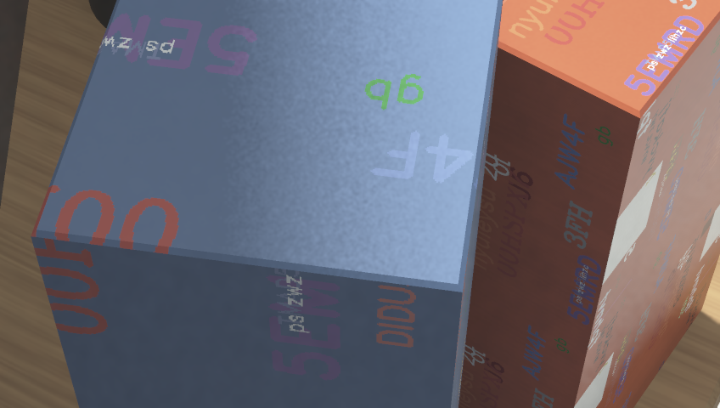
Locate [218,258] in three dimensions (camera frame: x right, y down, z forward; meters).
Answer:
(-0.021, 0.008, 0.226)

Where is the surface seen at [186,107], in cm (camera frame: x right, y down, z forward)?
(-2.8, -1.6, 24.4)

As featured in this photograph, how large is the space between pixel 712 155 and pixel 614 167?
71 mm

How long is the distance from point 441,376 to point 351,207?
33 mm

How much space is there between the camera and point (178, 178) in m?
0.23

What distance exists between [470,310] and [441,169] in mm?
115

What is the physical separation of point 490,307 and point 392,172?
0.11 metres

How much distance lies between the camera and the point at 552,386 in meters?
0.35

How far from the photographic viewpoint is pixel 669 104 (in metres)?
0.28

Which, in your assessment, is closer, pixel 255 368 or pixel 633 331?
pixel 255 368

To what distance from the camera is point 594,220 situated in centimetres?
29.5

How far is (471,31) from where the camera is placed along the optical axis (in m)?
0.26

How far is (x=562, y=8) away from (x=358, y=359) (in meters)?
0.08

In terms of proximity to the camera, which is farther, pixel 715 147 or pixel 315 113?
pixel 715 147

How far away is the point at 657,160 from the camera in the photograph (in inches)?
11.63

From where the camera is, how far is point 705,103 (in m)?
0.31

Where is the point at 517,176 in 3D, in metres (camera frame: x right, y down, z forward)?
(0.032, -0.006, 0.300)

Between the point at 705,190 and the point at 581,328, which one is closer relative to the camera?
the point at 581,328

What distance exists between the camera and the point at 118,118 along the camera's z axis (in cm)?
24.3

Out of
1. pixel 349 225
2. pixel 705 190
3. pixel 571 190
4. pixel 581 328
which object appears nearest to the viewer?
pixel 349 225

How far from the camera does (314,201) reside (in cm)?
23.2

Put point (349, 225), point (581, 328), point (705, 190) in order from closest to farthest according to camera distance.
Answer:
point (349, 225) < point (581, 328) < point (705, 190)
